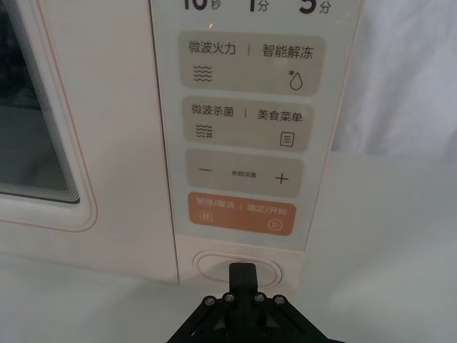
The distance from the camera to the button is 184 millimeters.
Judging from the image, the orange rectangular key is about 58 millimeters long.
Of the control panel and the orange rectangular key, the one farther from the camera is the orange rectangular key.
